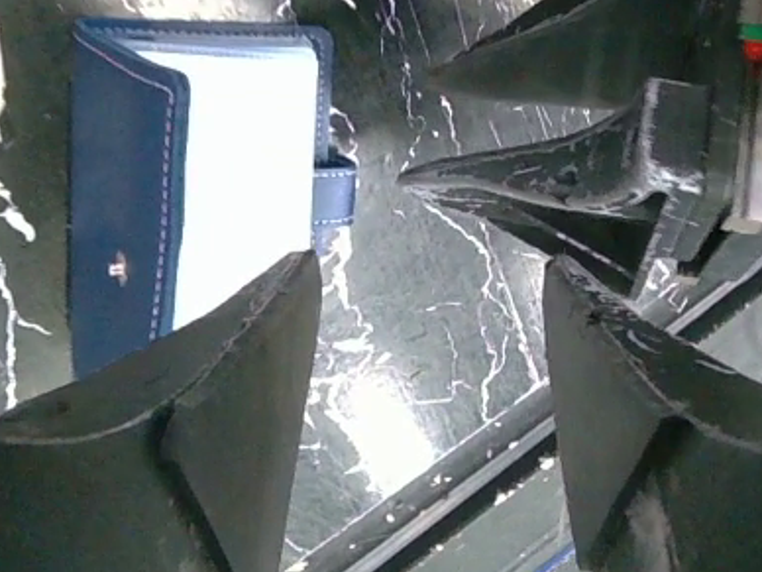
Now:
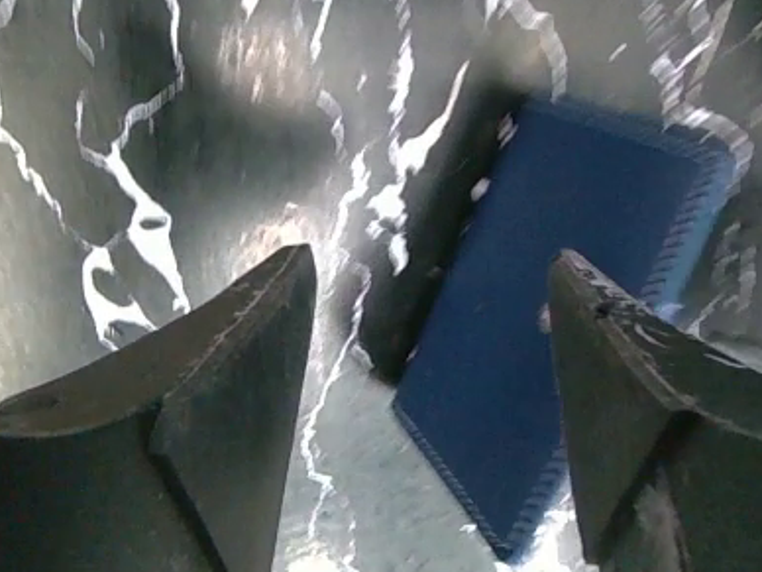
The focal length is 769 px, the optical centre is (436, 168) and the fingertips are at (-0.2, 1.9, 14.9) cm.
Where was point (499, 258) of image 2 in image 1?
[106, 199]
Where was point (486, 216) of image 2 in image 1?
[85, 166]
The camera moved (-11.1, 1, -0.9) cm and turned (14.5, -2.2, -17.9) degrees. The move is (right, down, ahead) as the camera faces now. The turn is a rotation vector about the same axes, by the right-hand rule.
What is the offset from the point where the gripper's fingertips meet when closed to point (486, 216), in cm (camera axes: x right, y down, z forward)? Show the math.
Same point in image 1: (85, 166)
Lens distortion: small
With the camera's turn undone = (85, 166) rotated by (-14.5, 2.2, 17.9) degrees = (103, 255)
Parallax in x = 103 − 486 = -383 px
Pixels from centre = 103 − 436 = -333 px
Depth = (focal length × move right − pixels from centre × move ahead) ÷ parallax = (769 × (-11.1) − (-333) × (-0.9)) ÷ (-383) = (-8535.9 − 299.7) ÷ (-383) = -8835.6 ÷ (-383) = 23.1 cm
Right of the camera = (x − centre x) × depth ÷ focal length = (486 − 436) × 23.1 ÷ 769 = 1.5 cm
Down from the camera = (y − centre y) × depth ÷ focal length = (216 − 168) × 23.1 ÷ 769 = 1.4 cm
From the fingertips = (right, down, depth) − fingertips = (1.5, 1.4, 23.1) − (-0.2, 1.9, 14.9) = (1.7, -0.5, 8.2) cm
Between the fingers? no
